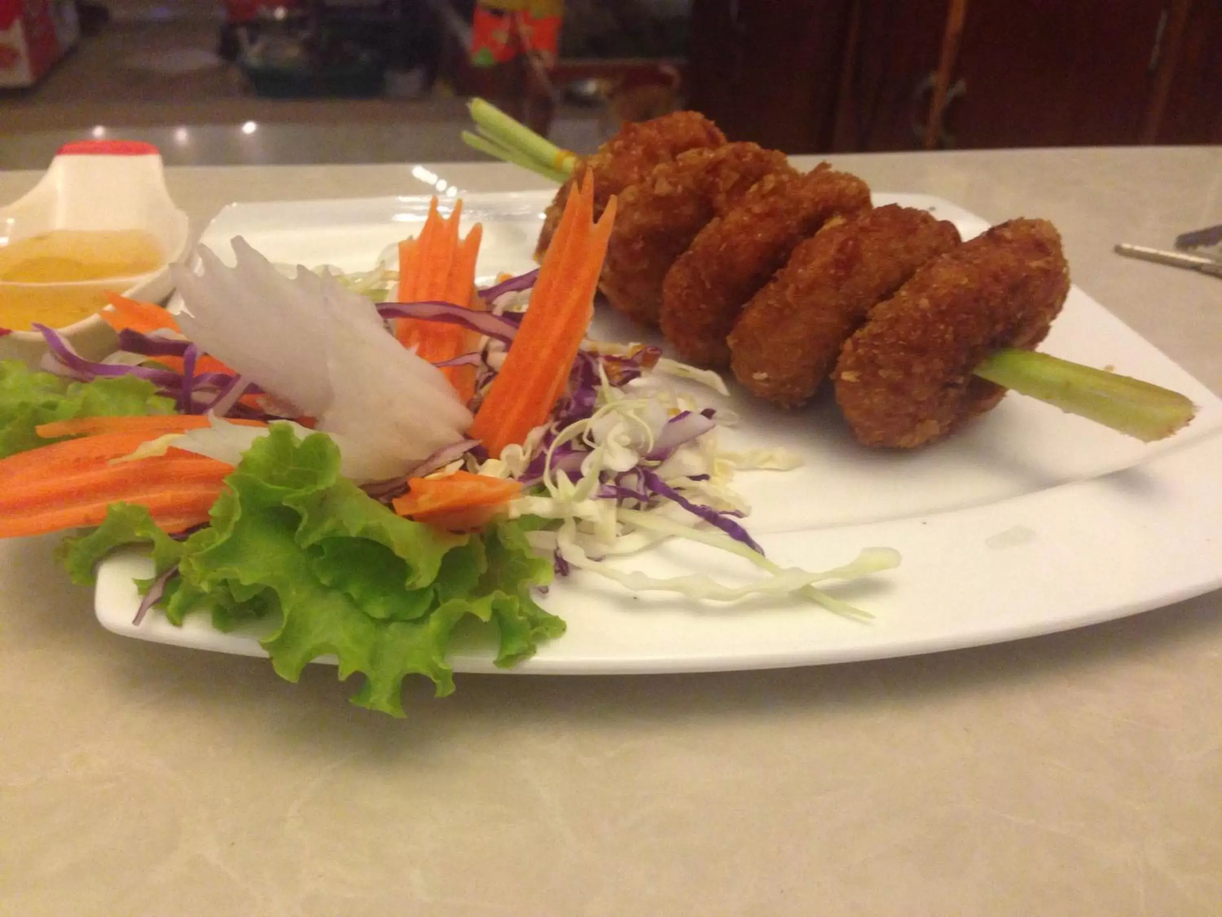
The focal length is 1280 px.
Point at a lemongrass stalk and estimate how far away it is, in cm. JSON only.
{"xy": [1090, 394], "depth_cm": 27.2}
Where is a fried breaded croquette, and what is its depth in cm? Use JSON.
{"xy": [950, 334], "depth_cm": 27.5}
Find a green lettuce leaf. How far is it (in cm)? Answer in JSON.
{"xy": [336, 571], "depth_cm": 22.8}
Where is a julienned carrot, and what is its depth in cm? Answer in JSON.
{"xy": [549, 327], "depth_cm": 26.2}
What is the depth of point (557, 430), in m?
0.275
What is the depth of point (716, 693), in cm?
23.7
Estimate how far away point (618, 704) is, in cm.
23.5
